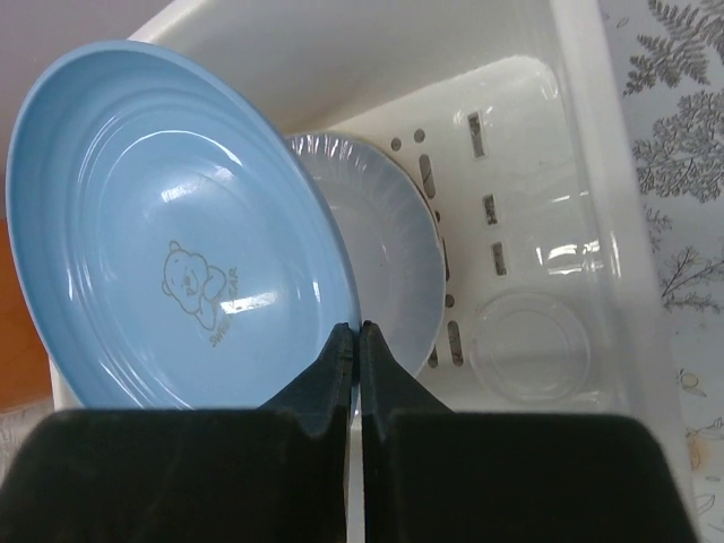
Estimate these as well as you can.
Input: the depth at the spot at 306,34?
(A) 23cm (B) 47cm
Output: A
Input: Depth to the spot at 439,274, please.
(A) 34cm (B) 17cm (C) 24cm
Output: C
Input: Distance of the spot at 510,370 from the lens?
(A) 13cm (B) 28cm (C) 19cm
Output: B
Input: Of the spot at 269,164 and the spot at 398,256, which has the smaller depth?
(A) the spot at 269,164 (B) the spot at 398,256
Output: A
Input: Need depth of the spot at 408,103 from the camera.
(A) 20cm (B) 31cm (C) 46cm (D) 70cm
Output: B
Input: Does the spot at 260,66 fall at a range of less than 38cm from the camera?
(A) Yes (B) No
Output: A
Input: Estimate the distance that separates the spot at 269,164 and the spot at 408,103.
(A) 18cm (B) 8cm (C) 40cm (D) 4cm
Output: A
